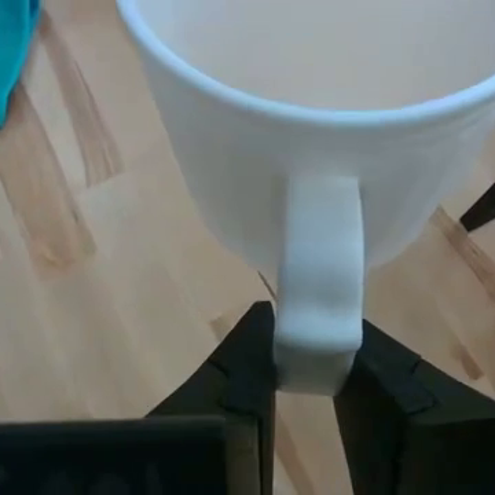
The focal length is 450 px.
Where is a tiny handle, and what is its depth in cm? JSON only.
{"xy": [316, 341], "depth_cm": 7.4}
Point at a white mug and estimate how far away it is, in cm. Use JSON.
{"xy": [332, 98], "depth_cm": 14.1}
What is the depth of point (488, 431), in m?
0.04
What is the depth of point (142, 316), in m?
0.29
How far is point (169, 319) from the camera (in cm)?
29.2
